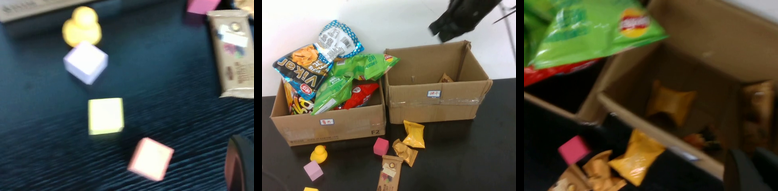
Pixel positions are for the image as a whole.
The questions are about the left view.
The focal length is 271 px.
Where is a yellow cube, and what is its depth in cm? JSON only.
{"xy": [105, 115], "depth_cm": 32.0}
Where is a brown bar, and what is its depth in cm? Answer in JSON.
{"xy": [236, 53], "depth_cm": 39.3}
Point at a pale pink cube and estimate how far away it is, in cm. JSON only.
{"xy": [150, 158], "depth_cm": 30.6}
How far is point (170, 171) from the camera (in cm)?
33.8
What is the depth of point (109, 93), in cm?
36.3
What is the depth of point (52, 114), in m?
0.341
